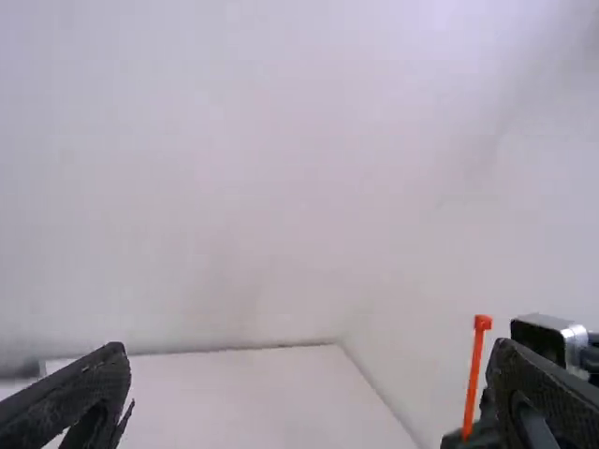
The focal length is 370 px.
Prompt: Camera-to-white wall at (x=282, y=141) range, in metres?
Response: 0.517

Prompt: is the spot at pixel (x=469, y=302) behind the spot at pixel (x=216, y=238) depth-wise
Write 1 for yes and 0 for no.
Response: 1

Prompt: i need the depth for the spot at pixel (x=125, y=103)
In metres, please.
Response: 0.363

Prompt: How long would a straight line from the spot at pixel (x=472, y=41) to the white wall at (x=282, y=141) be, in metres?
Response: 0.403

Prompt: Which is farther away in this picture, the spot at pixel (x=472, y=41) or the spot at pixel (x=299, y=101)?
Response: spot at pixel (x=472, y=41)

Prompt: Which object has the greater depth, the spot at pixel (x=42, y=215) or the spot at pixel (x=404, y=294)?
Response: spot at pixel (x=404, y=294)

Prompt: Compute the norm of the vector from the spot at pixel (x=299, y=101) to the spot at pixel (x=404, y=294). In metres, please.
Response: 0.681

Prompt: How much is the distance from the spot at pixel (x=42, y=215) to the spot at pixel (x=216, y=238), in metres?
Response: 0.224

